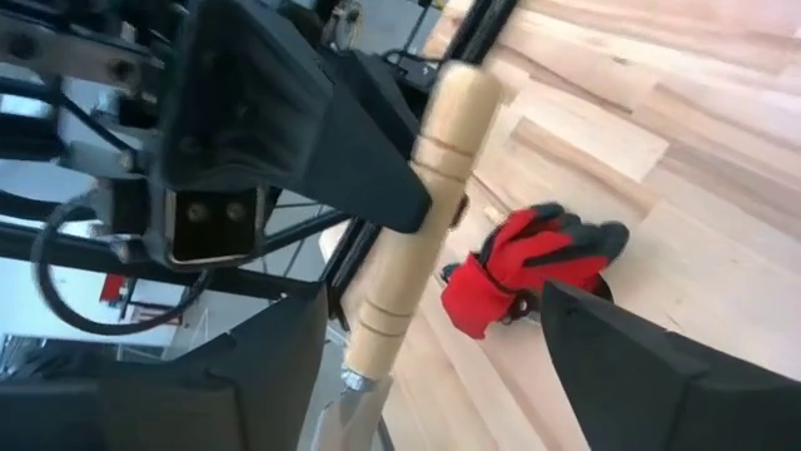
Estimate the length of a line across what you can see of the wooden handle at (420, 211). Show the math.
Physical span ≈ 9.1 cm
Opposite edges: (358, 374), (476, 70)
Span in pixels = √((476 - 358)² + (374 - 70)²) = 326 px
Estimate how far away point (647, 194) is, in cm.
34.9
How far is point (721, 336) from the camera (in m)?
0.284
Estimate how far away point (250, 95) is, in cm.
12.0
